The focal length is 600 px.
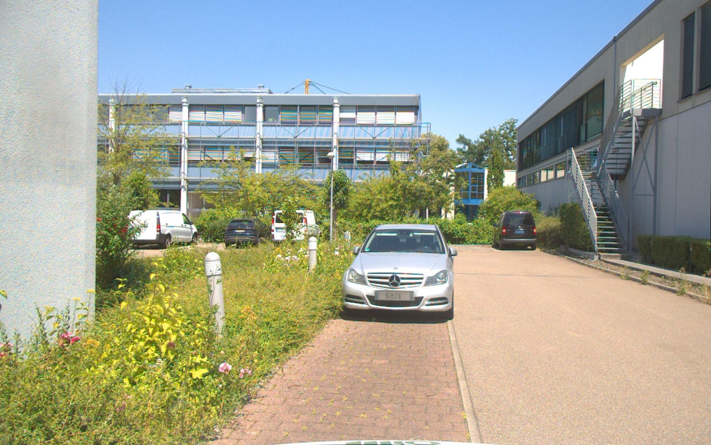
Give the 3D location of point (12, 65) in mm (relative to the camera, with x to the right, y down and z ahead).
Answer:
(-4998, -2095, 8555)

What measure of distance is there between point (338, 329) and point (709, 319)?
6240 mm

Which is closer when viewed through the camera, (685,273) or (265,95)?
(685,273)

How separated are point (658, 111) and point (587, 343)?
673 inches

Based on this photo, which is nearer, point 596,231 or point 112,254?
point 112,254

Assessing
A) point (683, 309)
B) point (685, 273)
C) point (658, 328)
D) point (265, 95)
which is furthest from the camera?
point (265, 95)

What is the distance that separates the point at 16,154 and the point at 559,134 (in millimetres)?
36467

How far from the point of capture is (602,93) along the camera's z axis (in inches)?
1186

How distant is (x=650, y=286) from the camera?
48.2 ft

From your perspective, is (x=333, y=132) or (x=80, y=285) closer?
(x=80, y=285)

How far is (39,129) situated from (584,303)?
987 cm

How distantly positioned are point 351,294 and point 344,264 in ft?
8.39

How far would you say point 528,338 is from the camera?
26.0 feet

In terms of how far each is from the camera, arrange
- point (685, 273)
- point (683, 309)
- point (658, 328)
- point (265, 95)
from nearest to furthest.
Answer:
point (658, 328)
point (683, 309)
point (685, 273)
point (265, 95)

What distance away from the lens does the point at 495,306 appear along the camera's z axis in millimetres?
10860

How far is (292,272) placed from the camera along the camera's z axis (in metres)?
10.9

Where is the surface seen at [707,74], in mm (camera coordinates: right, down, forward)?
(10760, -4270, 18575)

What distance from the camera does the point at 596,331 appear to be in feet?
28.4

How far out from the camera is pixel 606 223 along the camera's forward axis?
2520cm

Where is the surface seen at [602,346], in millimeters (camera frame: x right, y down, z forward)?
(3042, 1531, 7546)

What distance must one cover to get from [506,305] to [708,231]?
34.9ft

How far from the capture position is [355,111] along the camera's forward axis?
45980 millimetres

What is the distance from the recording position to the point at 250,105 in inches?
1834
